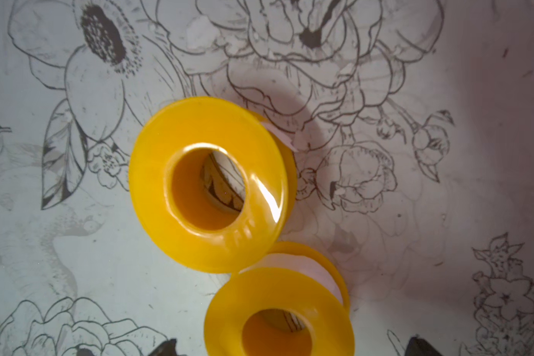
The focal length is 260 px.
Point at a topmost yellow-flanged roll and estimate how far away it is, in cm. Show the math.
Pixel: (215, 239)
Edge pixels: (134, 149), (285, 220)
Apparent size = √((285 − 134)² + (220 − 149)²) = 167 px
Real size ≈ 5.9 cm
Distance from the camera = focal length × real size / apparent size = 260 × 5.9 / 167 = 9.2 cm
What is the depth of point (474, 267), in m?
0.110
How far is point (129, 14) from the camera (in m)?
0.105
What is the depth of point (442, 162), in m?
0.103
